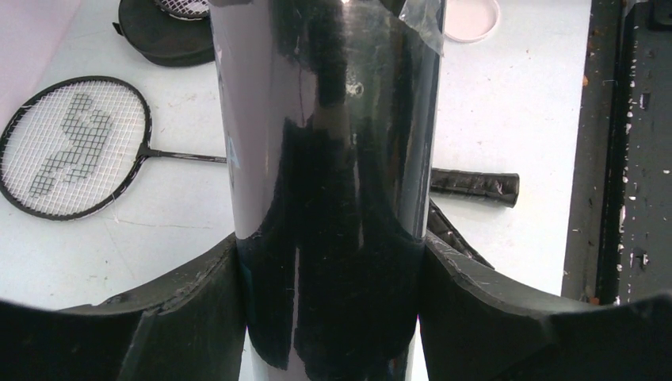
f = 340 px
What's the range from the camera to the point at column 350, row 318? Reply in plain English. 9.9 cm.
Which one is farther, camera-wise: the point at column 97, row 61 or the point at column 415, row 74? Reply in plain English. The point at column 97, row 61 is the farther one.
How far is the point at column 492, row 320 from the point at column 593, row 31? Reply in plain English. Close to 43.8 cm.
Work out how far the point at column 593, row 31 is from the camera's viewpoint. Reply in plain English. Somewhere near 36.8 cm.
